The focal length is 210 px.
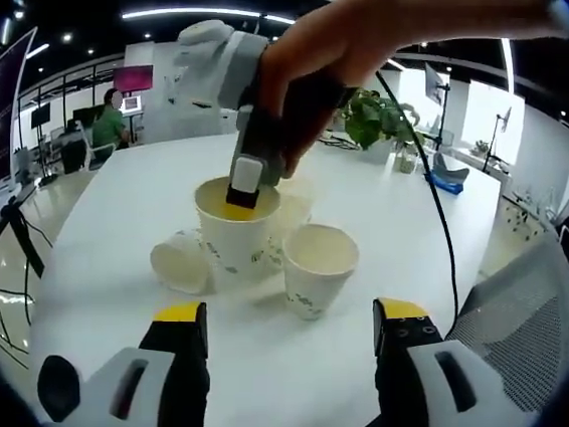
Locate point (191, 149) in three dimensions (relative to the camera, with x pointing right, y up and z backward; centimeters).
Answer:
(-39.2, 26.6, -80.6)

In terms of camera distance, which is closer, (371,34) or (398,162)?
(371,34)

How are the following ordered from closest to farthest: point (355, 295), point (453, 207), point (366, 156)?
point (355, 295) < point (453, 207) < point (366, 156)

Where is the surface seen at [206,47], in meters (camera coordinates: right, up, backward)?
(-0.056, 0.116, -0.109)

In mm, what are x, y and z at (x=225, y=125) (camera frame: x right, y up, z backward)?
(-763, 1131, -2507)

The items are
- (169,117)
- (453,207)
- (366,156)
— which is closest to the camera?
(453,207)

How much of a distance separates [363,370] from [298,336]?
0.267 ft

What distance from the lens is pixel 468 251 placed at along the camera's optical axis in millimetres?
330

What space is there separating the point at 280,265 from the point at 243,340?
12.2 centimetres

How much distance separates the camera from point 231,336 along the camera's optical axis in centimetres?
19.4

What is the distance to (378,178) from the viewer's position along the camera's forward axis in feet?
2.154

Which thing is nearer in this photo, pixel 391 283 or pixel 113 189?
pixel 391 283

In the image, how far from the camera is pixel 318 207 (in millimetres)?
452

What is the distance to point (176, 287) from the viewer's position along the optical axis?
23.0 cm

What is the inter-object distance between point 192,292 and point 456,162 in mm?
1858

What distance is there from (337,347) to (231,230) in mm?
165

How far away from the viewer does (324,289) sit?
18.4cm

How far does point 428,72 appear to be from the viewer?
1.344 m

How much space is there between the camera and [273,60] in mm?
115

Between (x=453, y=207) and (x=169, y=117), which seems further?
(x=169, y=117)

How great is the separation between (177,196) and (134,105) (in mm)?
2499

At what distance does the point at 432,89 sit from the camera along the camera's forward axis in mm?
1465

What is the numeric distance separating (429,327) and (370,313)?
7.10 inches
